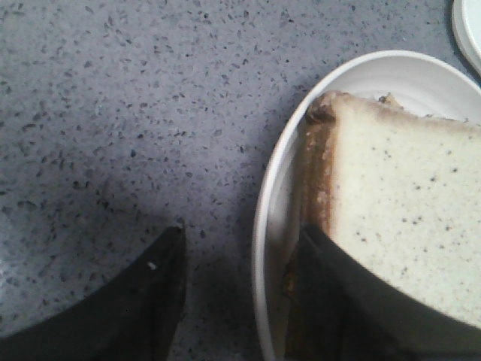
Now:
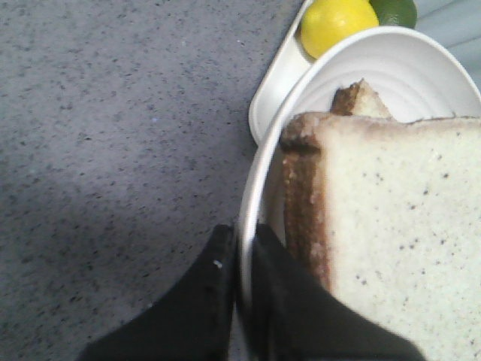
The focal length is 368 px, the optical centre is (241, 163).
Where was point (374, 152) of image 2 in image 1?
moved
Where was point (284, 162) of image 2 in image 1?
moved
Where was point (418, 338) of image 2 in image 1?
out of view
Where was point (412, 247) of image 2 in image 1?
moved
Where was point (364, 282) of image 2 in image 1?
moved
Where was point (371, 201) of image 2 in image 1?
moved
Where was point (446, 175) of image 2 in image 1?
moved
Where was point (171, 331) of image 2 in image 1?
on the gripper
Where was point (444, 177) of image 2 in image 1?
moved
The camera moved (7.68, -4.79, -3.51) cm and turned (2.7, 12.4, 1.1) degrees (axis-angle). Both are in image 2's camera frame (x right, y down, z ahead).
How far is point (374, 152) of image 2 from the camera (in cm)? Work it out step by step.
In image 1: it moved, so can't triangulate
Depth ≈ 12.8 cm
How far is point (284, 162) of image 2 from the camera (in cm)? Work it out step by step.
In image 1: it moved, so can't triangulate
Depth ≈ 13.5 cm
